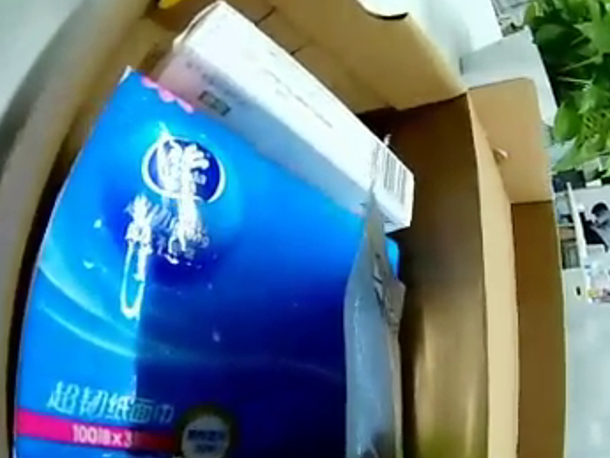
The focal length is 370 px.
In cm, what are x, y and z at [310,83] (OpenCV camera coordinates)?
(0.0, -5.3, 12.9)

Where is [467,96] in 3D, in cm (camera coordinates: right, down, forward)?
(8.4, -7.7, 18.4)

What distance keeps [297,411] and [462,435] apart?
0.074 meters

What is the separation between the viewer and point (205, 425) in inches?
3.16

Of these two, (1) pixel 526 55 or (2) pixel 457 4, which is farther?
(2) pixel 457 4

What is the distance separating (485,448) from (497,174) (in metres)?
0.190

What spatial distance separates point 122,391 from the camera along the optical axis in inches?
2.69

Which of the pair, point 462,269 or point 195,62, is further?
point 462,269

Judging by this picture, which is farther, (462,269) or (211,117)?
(462,269)

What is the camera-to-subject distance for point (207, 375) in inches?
3.30

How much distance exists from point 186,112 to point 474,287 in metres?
0.128

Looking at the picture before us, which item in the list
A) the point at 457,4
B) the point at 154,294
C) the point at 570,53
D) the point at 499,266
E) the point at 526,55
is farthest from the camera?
the point at 457,4

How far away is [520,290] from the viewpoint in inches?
10.24

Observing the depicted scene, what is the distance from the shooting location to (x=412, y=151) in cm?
18.9

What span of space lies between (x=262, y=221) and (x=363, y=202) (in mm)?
52

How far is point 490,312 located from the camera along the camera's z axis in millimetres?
145

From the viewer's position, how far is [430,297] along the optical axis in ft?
0.501

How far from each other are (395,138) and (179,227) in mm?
144

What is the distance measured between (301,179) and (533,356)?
0.232m

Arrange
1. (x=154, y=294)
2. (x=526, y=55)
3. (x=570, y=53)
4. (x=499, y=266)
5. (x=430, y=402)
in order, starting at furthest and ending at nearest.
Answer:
(x=526, y=55), (x=570, y=53), (x=499, y=266), (x=430, y=402), (x=154, y=294)

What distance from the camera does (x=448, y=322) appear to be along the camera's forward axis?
5.68 inches

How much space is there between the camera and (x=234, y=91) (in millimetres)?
106

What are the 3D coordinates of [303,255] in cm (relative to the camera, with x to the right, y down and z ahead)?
(-0.1, 0.8, 11.8)
